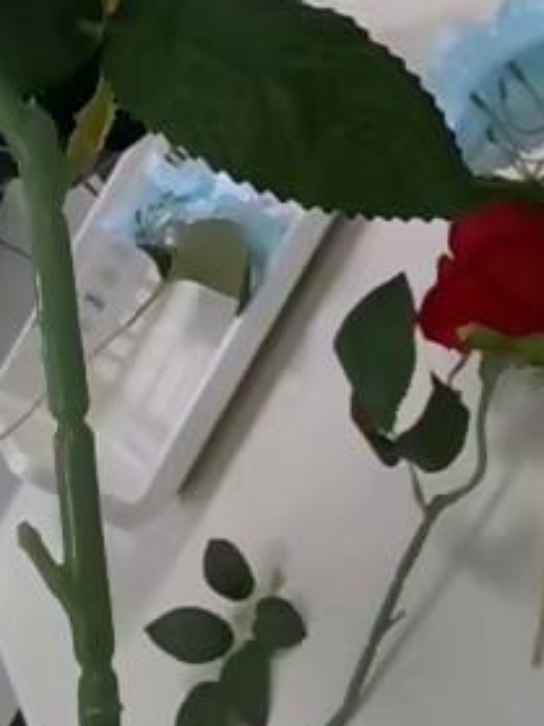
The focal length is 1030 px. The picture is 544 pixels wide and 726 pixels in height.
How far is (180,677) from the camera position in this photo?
62.2 cm

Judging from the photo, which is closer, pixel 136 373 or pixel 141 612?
pixel 141 612

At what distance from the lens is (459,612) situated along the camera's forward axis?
0.45 metres

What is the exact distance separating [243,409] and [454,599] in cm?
30.3

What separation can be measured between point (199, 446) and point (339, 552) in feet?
0.63

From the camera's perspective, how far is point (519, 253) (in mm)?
450

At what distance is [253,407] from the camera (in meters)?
0.72

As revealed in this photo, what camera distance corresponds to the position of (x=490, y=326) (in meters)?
0.46

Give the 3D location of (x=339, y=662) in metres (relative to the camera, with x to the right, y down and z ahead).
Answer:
(0.033, 0.148, 0.506)

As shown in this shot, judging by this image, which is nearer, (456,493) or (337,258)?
(456,493)

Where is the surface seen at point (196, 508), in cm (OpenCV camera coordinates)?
(-5.3, 10.3, 72.0)

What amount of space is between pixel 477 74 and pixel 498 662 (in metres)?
0.25

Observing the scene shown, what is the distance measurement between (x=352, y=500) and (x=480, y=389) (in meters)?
0.10

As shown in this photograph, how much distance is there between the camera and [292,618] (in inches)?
21.66

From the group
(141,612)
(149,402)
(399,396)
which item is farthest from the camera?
(149,402)

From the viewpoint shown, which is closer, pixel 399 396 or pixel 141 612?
pixel 399 396

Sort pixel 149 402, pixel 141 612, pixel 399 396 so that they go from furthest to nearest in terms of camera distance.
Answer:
1. pixel 149 402
2. pixel 141 612
3. pixel 399 396

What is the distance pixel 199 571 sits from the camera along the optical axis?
0.67m

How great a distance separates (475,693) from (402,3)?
2.072 feet

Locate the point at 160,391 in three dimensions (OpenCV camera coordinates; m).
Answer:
(-0.094, 0.024, 0.862)

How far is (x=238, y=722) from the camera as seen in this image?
0.54m

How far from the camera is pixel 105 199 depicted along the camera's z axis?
92.5 centimetres

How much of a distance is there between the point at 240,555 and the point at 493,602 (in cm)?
19.4
